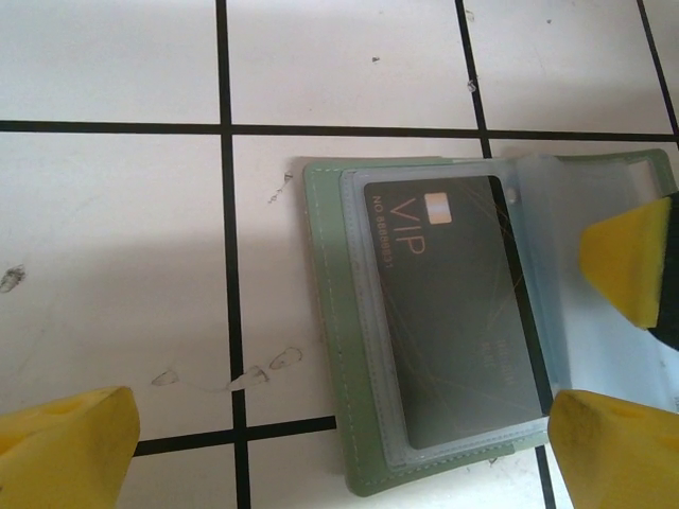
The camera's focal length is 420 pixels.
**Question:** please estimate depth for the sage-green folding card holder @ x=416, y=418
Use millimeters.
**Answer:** 131 mm

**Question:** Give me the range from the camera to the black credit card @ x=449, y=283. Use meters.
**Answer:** 0.143 m

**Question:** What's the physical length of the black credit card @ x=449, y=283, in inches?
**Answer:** 3.5 in

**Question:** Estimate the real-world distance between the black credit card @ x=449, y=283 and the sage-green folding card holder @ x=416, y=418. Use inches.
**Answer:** 1.8 in

